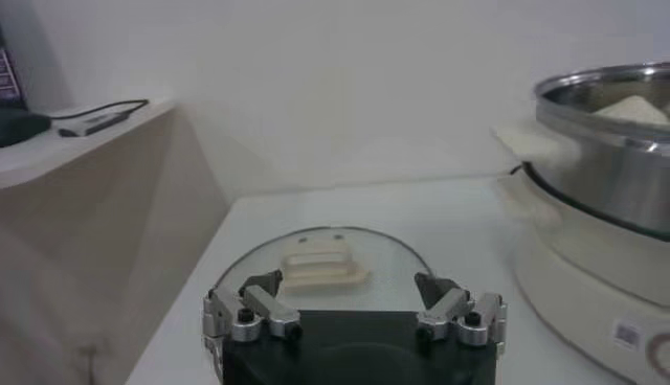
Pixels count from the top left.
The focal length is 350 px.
Prompt: I'd like the distance from the camera to the steamer at pixel (607, 210).
Response: 25cm.

Prompt: How distant is the steamer at pixel (607, 210) from the lid at pixel (315, 256)?
Response: 27cm.

Prompt: Could you estimate how far the lid at pixel (315, 256) is from the camera?
Response: 40cm.

Prompt: What's the range from the camera to the spot at pixel (432, 261)?
Response: 45cm.

